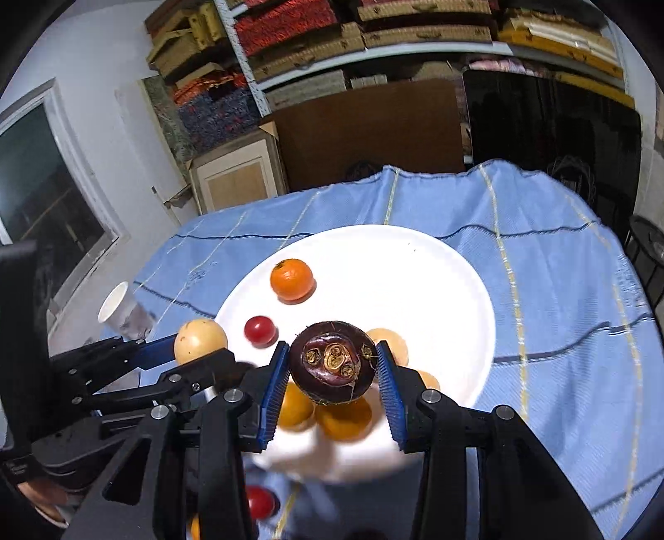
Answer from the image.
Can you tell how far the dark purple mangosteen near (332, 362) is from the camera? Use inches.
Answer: 4.2 inches
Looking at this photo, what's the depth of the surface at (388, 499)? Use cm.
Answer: 12.5 centimeters
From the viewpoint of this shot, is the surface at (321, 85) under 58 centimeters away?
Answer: No
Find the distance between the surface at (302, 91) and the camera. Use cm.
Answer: 92.6 centimeters
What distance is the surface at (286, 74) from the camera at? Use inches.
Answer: 33.5 inches
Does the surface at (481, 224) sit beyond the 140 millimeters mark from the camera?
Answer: Yes
